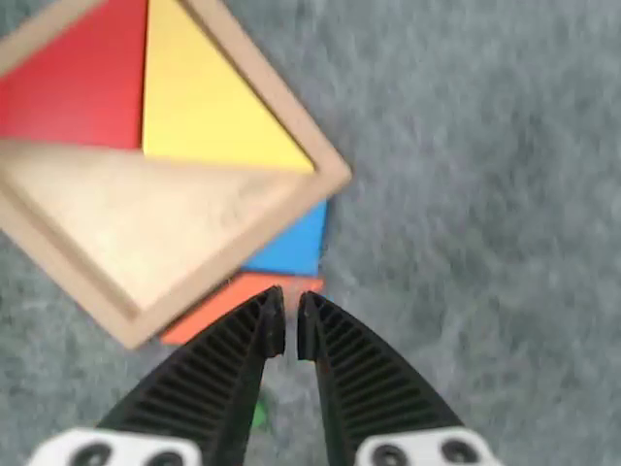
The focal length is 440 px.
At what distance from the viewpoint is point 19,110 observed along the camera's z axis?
163 millimetres

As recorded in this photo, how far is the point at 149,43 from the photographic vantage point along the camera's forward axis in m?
0.17

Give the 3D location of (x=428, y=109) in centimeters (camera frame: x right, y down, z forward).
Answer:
(4.9, -5.6, 19.8)

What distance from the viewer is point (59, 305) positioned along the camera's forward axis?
0.19 meters

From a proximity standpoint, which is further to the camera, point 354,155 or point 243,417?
point 354,155

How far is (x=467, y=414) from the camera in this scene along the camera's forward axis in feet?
0.74

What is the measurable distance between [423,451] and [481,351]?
16.3cm

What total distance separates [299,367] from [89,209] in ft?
0.38

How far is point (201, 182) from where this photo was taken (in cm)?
18.5

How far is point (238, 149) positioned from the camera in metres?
0.18

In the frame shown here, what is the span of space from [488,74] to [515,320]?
12.0cm

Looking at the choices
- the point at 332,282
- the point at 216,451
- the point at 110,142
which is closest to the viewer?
the point at 216,451

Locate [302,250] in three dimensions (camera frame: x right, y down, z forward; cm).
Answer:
(-0.8, 0.8, 18.9)

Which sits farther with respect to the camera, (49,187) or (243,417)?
(49,187)

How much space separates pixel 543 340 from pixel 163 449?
0.21 m

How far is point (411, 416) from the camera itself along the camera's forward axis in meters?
0.08

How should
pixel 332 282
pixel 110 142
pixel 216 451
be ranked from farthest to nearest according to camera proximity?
pixel 332 282 > pixel 110 142 > pixel 216 451

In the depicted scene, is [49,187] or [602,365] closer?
[49,187]

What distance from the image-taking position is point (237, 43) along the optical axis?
0.17 meters

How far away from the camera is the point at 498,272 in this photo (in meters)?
0.21

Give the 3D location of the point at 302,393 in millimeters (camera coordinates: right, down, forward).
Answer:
(-8, 77, 210)

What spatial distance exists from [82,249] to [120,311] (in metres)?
0.03
